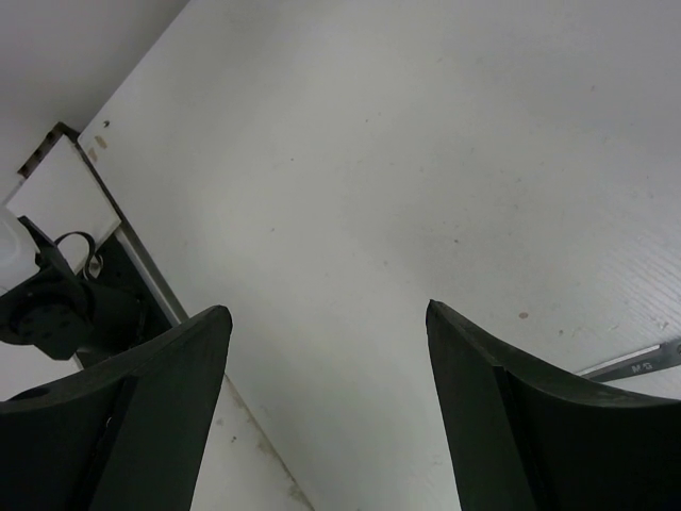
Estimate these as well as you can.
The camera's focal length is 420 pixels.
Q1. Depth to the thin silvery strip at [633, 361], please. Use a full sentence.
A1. The camera is separated from the thin silvery strip at [633, 361] by 25.2 cm.

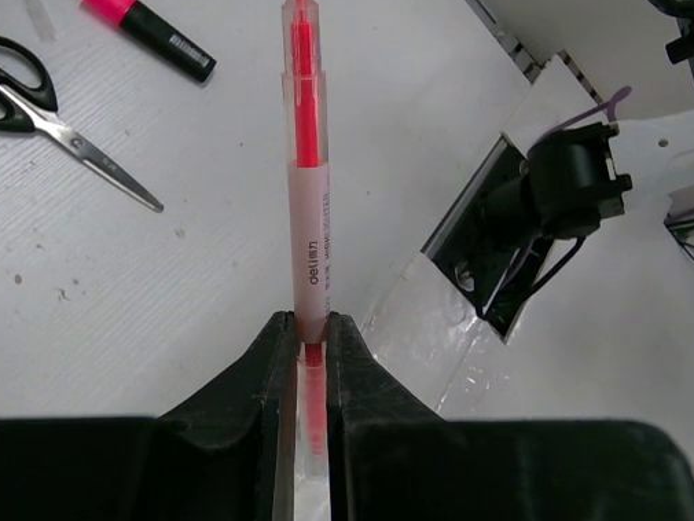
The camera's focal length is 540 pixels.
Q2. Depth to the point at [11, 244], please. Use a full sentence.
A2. The camera is separated from the point at [11, 244] by 33.3 cm.

